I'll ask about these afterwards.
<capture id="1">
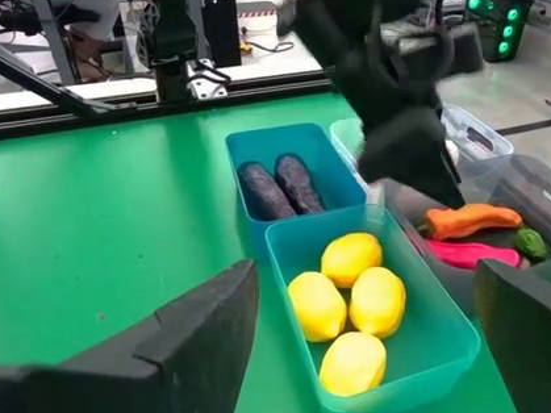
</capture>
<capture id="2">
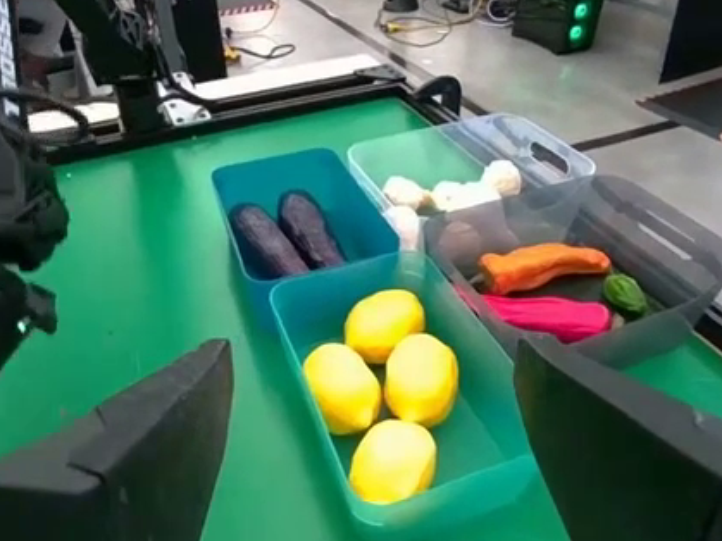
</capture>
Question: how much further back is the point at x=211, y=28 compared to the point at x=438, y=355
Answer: 219.4 cm

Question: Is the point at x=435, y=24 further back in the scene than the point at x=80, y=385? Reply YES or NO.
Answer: YES

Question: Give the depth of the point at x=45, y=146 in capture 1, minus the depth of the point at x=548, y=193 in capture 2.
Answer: 19.3 cm

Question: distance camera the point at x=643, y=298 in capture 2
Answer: 48.0 cm

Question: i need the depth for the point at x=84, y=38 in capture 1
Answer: 240.4 cm

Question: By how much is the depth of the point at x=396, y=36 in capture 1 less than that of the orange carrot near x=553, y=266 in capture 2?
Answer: 20.9 cm

